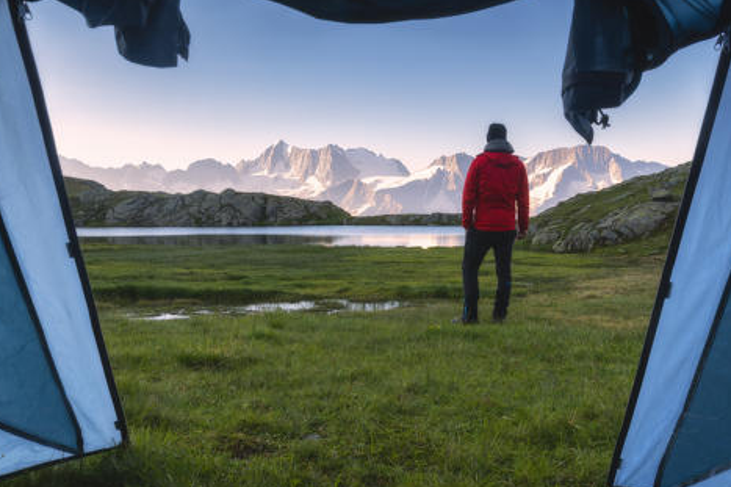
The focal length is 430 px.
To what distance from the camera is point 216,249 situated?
5035 cm

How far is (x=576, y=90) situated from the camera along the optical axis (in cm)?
293

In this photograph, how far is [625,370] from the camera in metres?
5.67

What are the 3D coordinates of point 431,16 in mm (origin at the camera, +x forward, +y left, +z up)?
(2962, -474, 1631)

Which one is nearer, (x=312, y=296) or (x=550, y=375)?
(x=550, y=375)

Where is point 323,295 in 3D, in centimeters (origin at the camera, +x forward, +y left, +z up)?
(1806, 173, -211)

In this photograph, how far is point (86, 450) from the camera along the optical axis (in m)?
3.60

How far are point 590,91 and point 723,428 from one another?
2.52 metres

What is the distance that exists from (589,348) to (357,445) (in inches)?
176

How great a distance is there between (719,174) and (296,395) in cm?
448

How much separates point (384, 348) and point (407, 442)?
3.18m

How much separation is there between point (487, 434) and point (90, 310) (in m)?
3.57

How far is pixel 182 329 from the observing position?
362 inches

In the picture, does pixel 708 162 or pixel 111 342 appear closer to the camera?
pixel 708 162

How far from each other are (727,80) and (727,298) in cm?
140

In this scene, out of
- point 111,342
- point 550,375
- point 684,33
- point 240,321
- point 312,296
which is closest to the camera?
point 684,33

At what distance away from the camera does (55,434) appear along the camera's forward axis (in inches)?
140

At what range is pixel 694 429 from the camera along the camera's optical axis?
3003mm

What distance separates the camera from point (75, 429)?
3.62 m

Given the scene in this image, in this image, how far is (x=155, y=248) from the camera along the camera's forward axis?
5286 cm

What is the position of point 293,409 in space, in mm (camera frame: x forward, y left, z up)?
(4597, 740, -1715)

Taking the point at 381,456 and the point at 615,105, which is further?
the point at 381,456

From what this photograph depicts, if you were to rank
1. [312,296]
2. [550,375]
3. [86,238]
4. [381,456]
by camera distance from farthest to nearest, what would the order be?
[86,238]
[312,296]
[550,375]
[381,456]
